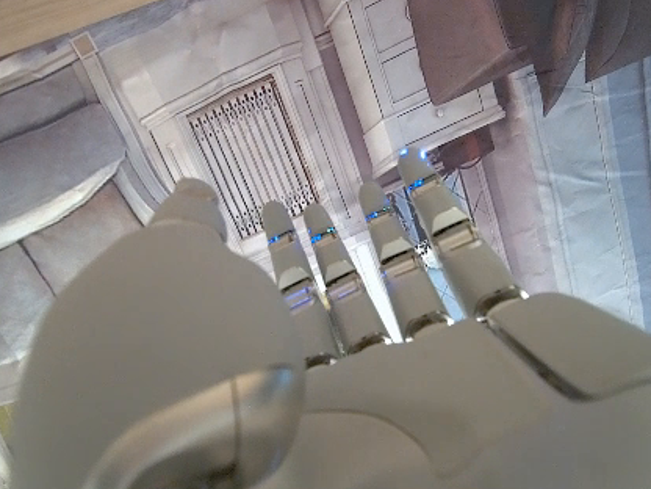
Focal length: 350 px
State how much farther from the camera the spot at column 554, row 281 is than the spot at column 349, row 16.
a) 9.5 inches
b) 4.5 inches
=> b) 4.5 inches
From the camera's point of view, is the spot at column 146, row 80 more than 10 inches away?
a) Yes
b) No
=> a) Yes
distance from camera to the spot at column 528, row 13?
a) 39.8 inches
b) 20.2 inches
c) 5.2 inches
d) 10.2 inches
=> b) 20.2 inches
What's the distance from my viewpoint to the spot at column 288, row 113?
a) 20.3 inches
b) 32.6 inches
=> a) 20.3 inches
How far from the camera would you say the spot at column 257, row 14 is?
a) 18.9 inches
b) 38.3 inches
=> a) 18.9 inches
